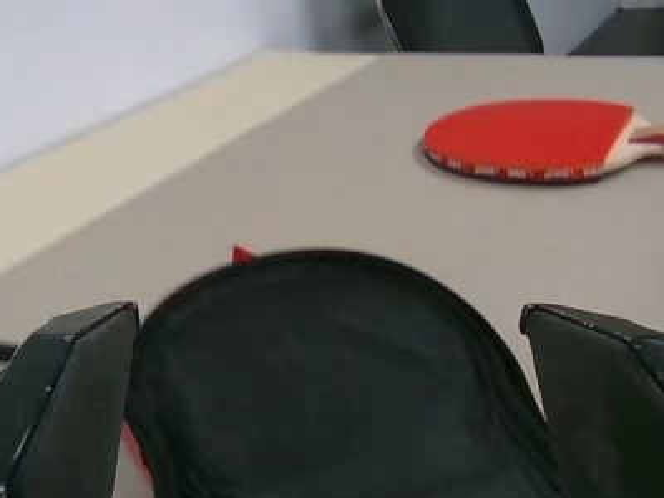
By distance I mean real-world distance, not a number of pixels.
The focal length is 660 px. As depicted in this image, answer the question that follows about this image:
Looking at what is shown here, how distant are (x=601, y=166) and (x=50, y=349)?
444 millimetres

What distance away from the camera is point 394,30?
95.6 cm

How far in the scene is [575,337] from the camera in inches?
3.61

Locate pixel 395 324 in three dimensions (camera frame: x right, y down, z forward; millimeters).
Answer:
(29, 35, 305)

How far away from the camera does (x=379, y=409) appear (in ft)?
0.855

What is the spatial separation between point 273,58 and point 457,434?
28.94 inches

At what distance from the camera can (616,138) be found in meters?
0.484

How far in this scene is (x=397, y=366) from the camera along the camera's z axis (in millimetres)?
281

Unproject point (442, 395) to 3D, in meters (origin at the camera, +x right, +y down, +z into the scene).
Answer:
(0.044, 0.058, 0.264)

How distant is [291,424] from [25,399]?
0.647 ft

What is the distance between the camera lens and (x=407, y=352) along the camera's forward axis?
288 mm

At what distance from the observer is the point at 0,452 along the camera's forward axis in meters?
0.060

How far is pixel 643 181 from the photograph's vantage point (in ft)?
1.498

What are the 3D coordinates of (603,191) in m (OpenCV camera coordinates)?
(0.179, -0.038, 0.448)

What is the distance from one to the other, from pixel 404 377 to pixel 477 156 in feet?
0.854

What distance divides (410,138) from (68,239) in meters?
0.297

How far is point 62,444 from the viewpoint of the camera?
0.219 feet
